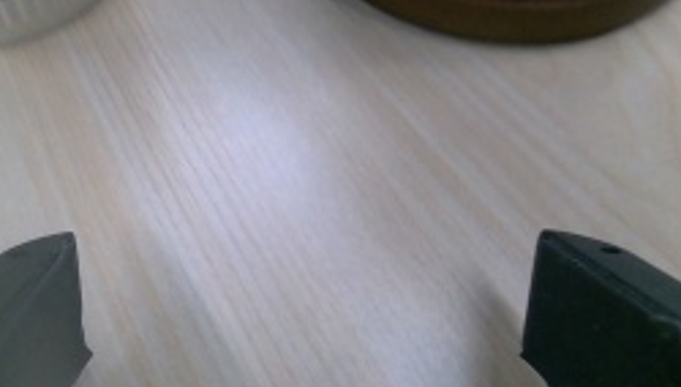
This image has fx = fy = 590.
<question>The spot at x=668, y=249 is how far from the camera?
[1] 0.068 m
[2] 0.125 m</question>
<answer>2</answer>
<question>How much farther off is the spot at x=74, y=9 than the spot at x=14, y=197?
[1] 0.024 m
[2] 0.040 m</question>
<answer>1</answer>
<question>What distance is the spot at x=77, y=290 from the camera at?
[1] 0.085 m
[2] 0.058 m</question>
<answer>1</answer>
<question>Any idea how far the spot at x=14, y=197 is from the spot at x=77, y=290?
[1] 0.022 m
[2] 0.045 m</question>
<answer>2</answer>
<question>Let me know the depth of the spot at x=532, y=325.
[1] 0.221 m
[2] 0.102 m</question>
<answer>2</answer>
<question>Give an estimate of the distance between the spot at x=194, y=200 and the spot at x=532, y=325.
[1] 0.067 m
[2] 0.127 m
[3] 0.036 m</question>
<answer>1</answer>
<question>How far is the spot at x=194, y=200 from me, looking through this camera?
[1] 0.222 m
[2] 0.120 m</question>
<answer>2</answer>
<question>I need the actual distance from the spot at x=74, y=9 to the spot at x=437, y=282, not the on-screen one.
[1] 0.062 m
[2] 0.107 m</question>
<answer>2</answer>
